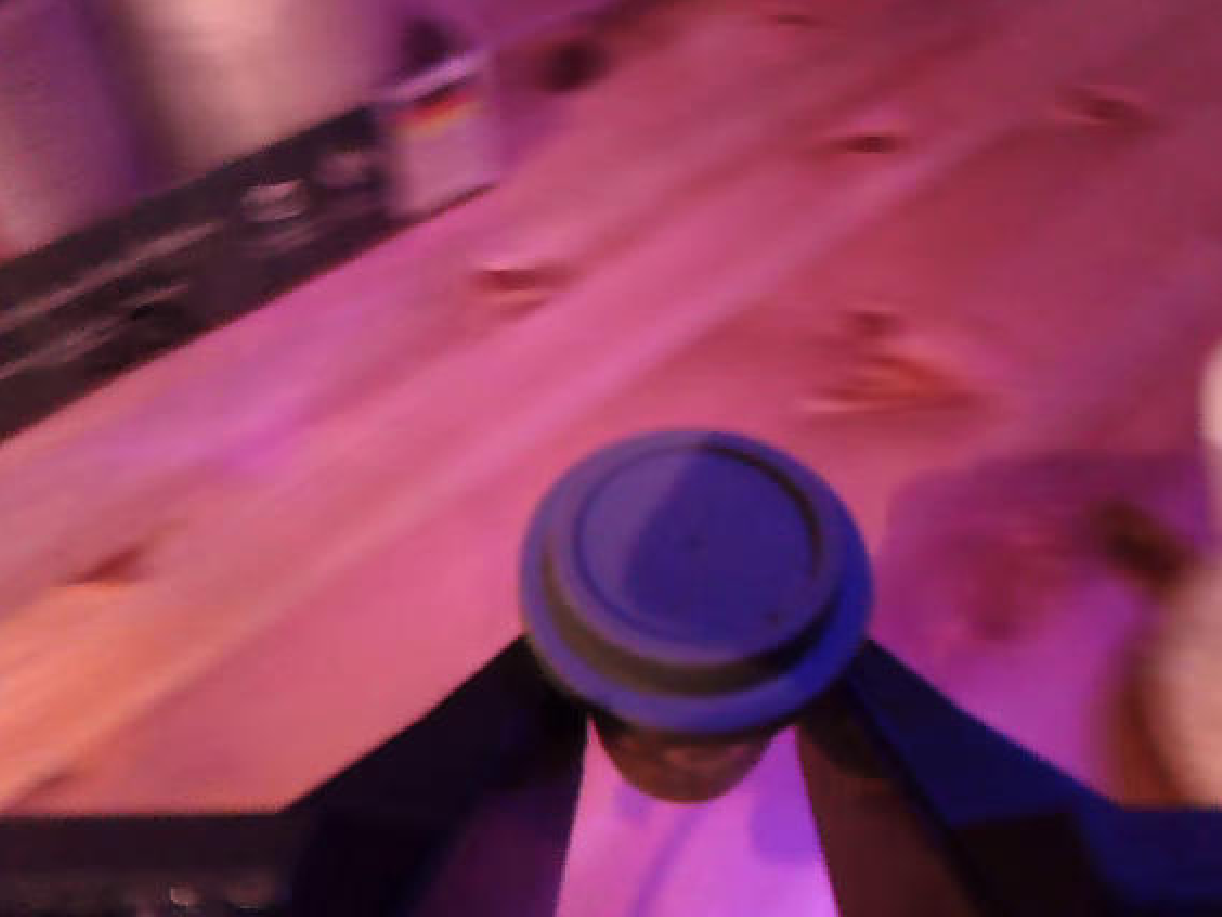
<question>How far should the jaws open to grab the dark coffee capsule at (696, 569)? A rough figure will do. Answer in a sentence.</question>
<answer>The dark coffee capsule at (696, 569) measures 34 millimeters across.</answer>
<question>Say the depth of the dark coffee capsule at (696, 569). A rough figure will do. Answer in a sentence.</question>
<answer>The distance from the camera to the dark coffee capsule at (696, 569) comes out to 92 millimeters.</answer>
